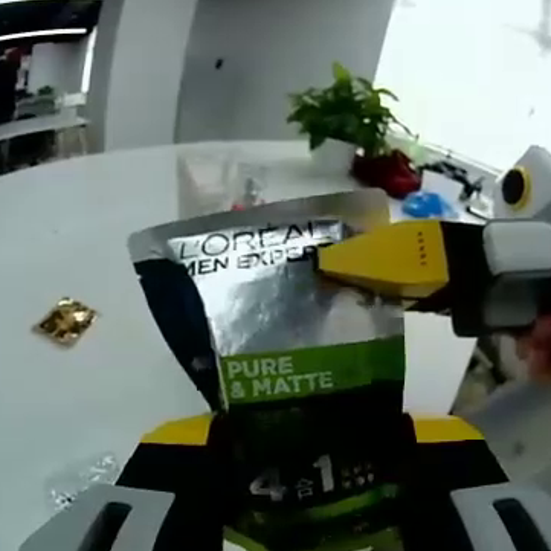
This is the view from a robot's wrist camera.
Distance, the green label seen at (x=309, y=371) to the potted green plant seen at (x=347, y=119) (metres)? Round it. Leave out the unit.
0.89
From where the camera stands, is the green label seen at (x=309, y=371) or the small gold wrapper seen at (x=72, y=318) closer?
green label
